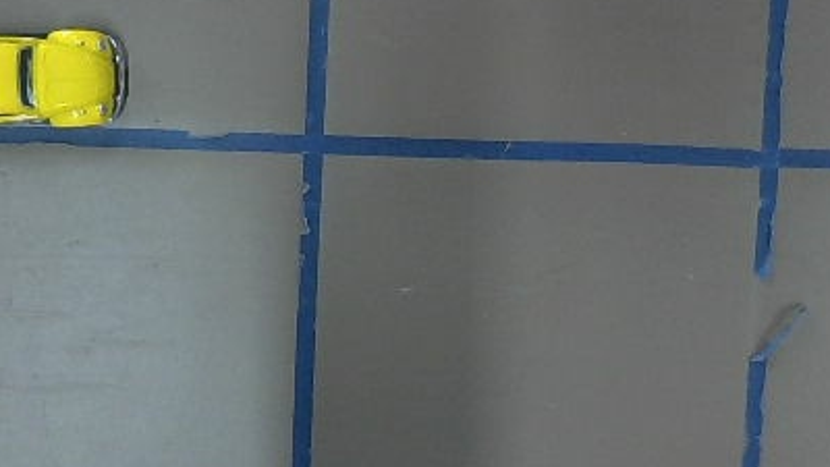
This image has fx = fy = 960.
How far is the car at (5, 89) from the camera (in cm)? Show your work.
Actual span ≈ 4.2 cm
Endpoints: (5, 37), (6, 124)
Span in the image = √((6 - 5)² + (124 - 37)²) = 87 px
Distance = focal length × actual span / span in the image = 960 × 4.2 / 87 = 46.3 cm
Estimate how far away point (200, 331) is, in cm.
49.7
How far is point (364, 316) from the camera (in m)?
0.500
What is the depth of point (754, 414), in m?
0.513
